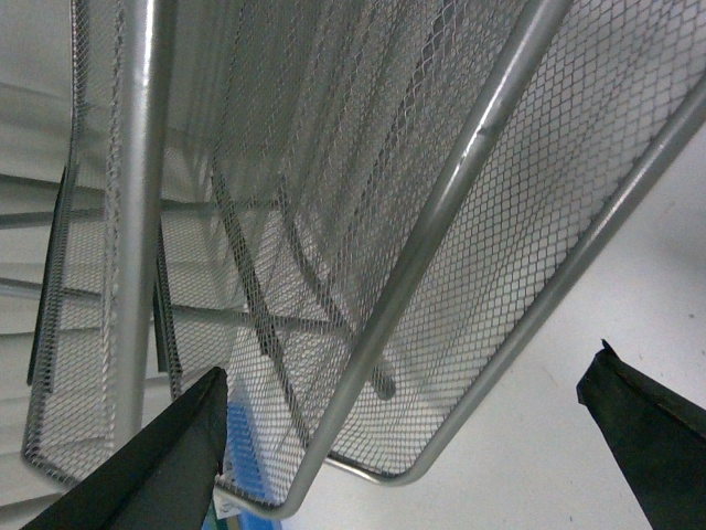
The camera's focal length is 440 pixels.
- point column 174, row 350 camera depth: 234 mm
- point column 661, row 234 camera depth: 139 mm
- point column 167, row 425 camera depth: 79 mm
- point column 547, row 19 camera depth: 86 mm
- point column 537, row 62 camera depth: 90 mm
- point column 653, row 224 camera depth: 139 mm
